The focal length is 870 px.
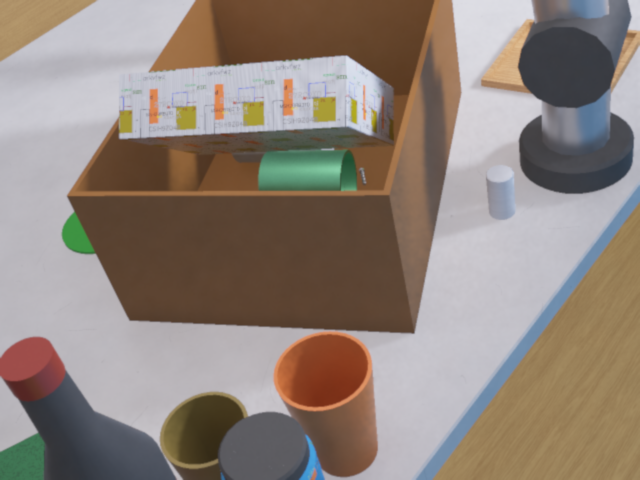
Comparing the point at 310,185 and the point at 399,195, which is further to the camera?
the point at 310,185

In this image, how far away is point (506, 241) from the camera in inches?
34.65

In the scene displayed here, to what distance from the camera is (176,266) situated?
32.44 inches

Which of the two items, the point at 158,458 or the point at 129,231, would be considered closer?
the point at 158,458

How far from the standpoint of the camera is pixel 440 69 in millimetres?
934

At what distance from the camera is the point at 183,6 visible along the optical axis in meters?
1.432

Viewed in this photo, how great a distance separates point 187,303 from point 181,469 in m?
0.259

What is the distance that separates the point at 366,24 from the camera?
3.440 ft

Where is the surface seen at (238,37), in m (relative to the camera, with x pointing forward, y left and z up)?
(1.103, 0.104, 0.257)

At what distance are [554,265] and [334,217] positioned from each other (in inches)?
9.68

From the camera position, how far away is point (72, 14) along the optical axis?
9.748 ft

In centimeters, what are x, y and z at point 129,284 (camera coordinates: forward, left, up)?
(85.9, 18.9, -4.4)

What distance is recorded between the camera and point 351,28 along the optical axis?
105.7cm

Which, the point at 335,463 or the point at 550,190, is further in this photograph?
the point at 550,190

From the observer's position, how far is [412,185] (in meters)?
0.794

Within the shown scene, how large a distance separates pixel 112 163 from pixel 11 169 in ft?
1.225

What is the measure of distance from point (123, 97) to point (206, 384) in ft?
0.912
